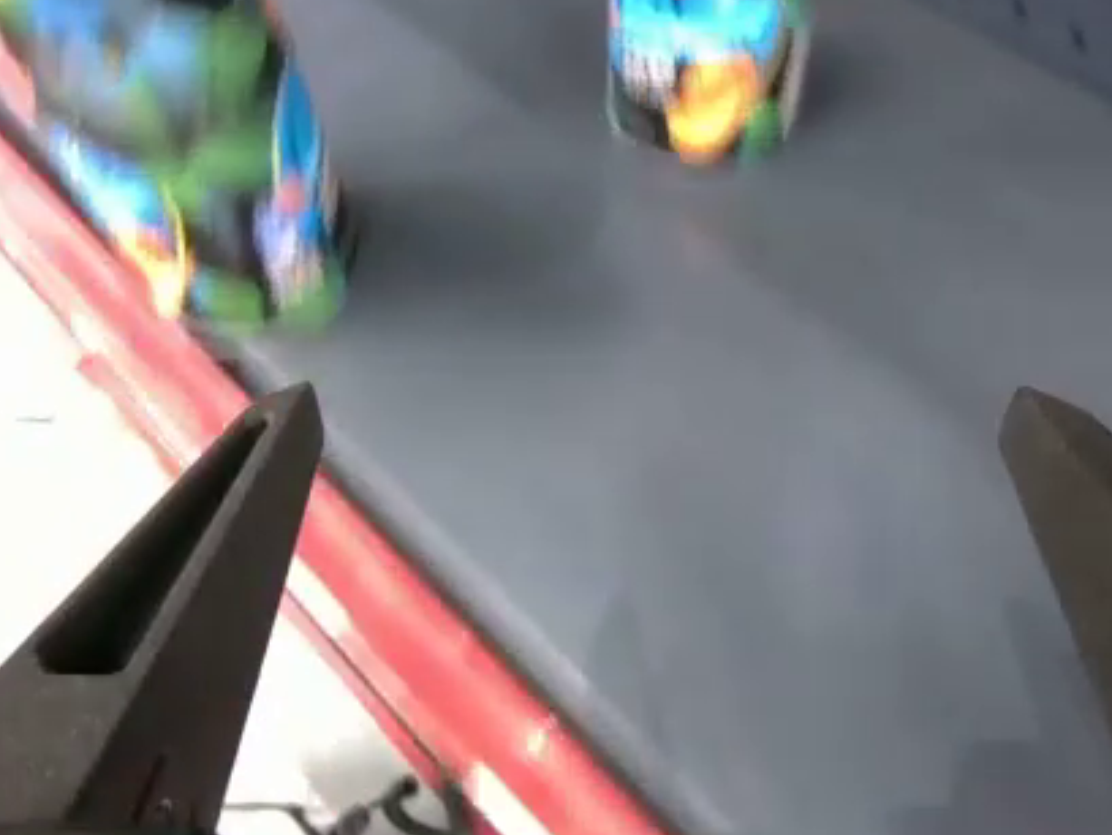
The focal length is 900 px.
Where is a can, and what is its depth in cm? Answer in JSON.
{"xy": [710, 12], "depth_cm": 24.5}
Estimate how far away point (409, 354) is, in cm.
25.9
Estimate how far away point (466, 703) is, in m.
0.21
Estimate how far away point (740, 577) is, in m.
0.23
